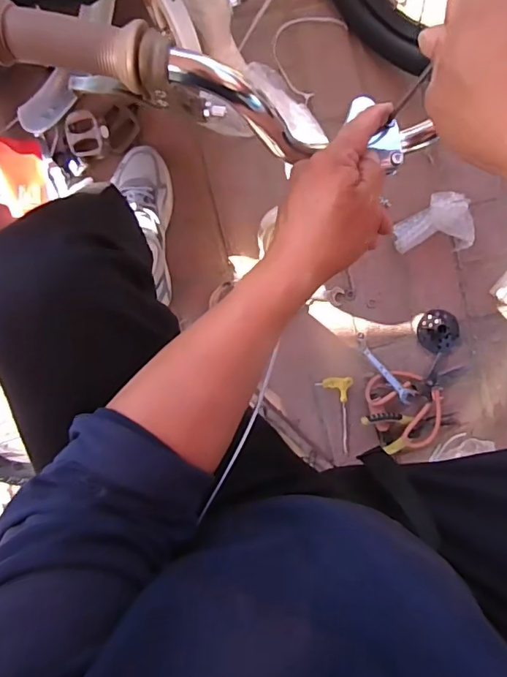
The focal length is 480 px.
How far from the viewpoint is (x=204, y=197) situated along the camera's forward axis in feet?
2.724

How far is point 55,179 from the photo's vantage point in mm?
789

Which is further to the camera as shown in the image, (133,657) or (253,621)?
(253,621)

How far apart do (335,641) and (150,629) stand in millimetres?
101

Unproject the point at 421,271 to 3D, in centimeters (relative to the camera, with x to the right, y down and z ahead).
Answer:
(29.8, -11.9, 86.0)

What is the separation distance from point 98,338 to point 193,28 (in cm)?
49.3

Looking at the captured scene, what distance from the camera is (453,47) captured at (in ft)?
0.802

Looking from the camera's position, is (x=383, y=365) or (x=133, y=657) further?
(x=383, y=365)

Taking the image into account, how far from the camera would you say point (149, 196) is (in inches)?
29.52

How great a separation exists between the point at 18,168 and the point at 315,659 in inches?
31.50

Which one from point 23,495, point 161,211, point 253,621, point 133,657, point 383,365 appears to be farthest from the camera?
point 383,365

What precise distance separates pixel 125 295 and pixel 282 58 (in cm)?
61.2

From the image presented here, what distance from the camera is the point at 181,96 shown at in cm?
34.2

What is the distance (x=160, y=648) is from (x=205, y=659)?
2.2 centimetres

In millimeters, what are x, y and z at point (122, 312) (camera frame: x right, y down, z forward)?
(-104, -21, 385)

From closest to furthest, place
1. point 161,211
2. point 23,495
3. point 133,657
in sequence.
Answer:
point 133,657 < point 23,495 < point 161,211

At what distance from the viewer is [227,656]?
23.6cm

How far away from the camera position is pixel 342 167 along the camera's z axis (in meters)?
0.351

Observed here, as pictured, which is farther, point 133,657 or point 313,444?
point 313,444

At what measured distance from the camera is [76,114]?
2.456ft

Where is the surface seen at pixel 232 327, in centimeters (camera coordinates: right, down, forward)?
(-1.5, -0.8, 35.6)

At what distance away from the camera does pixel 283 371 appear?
33.81 inches

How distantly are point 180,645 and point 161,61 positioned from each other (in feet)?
1.058
